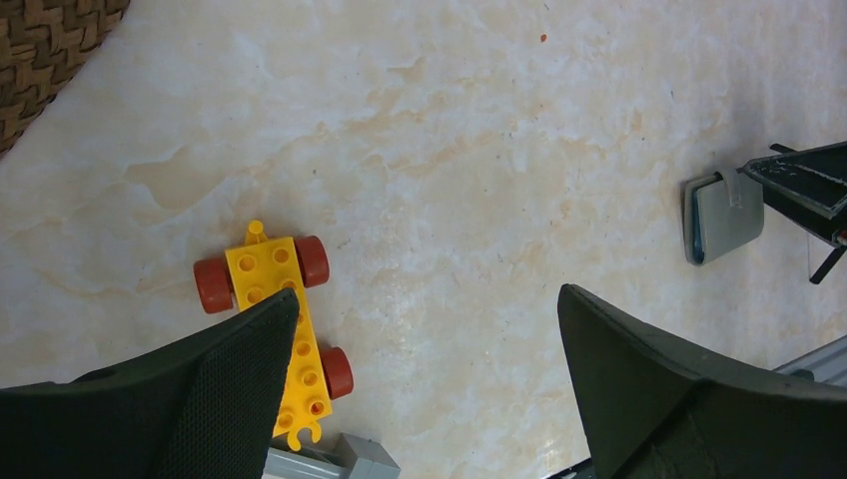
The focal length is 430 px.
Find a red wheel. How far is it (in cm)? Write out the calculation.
Location: (210, 268)
Edge pixels: (208, 258), (218, 311)
Size in the image = √((218 - 208)² + (311 - 258)²) = 54 px
True size ≈ 2.6 cm
Distance = focal length · true size / size in the image = 430 · 2.6 / 54 = 20.7 cm
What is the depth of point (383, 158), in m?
0.265
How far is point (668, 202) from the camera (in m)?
0.394
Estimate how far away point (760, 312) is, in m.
0.474
